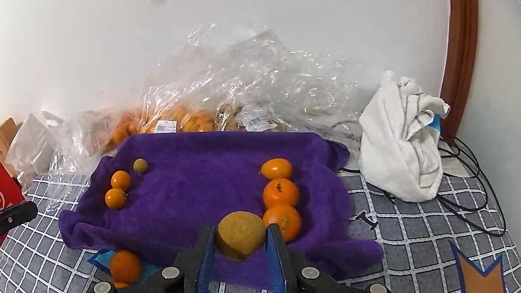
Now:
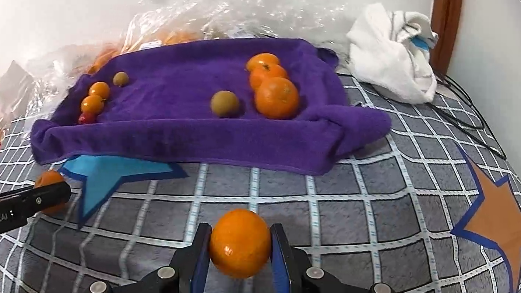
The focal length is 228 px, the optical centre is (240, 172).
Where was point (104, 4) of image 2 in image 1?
[119, 67]
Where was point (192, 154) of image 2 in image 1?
[212, 274]
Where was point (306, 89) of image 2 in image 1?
[313, 206]
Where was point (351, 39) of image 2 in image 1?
[363, 128]
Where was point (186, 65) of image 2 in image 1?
[203, 155]
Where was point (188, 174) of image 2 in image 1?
[210, 290]
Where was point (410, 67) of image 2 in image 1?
[417, 168]
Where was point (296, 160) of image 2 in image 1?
hidden
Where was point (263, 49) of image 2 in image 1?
[276, 144]
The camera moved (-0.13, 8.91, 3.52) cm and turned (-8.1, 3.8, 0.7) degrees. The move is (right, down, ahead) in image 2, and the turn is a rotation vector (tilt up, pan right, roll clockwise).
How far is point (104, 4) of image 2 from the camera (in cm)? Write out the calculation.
In image 1: (119, 67)
Lens distortion: too large to triangulate
Depth ≈ 35.3 cm
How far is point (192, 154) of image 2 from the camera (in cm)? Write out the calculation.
In image 1: (212, 274)
Lens distortion: too large to triangulate
Depth ≈ 18.8 cm
